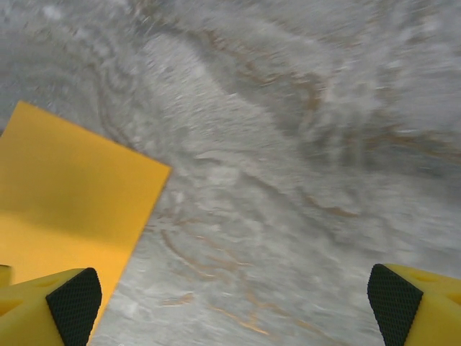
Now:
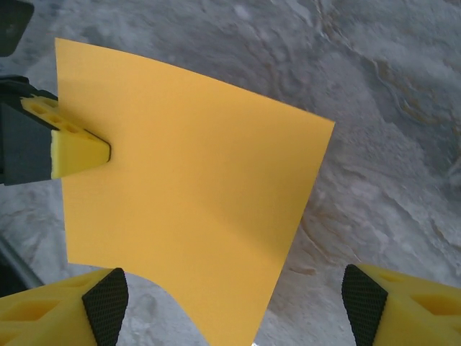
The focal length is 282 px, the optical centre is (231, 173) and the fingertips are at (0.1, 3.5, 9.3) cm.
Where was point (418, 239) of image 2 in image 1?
[292, 215]
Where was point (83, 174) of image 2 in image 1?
out of view
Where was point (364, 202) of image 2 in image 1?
[227, 191]
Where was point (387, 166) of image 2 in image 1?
[241, 141]
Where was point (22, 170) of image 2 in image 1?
out of view
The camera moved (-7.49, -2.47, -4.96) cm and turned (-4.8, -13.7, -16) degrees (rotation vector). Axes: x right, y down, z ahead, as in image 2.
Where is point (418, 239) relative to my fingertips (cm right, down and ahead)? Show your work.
Match in image 1: (292, 215)
Lens distortion: small
Without the rotation = (292, 215) rotated by (4.8, 13.7, 16) degrees = (354, 220)
Shift in x = 354 - 418 = -64 px
Pixels from centre = 354 - 231 = 123 px
Depth = (focal length · move right - pixels from centre · move ahead) / shift = (282 · (-7.49) - 123 · (-4.96)) / (-64) = (-2112.18 - (-610.08)) / (-64) = -1502.1 / (-64) = 23.5 cm
Right of the camera ≈ 15.8 cm
Down from the camera ≈ 5.6 cm
Offset = (right, down, depth) - fingertips = (15.8, 5.6, 23.5) - (0.1, 3.5, 9.3) = (15.7, 2.1, 14.2) cm
Between the fingers? no
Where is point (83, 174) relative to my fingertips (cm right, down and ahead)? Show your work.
Match in image 1: out of view, so can't triangulate
Estimated depth ≈ 21.9 cm
Right of the camera = (x - centre x) · depth / focal length = (83 - 231) · 21.9 / 282 = -11.5 cm
Down from the camera = (y - centre y) · depth / focal length = (174 - 173) · 21.9 / 282 = 0.1 cm
Offset = (right, down, depth) - fingertips = (-11.5, 0.1, 21.9) - (0.1, 3.5, 9.3) = (-11.6, -3.4, 12.6) cm
Between the fingers? no
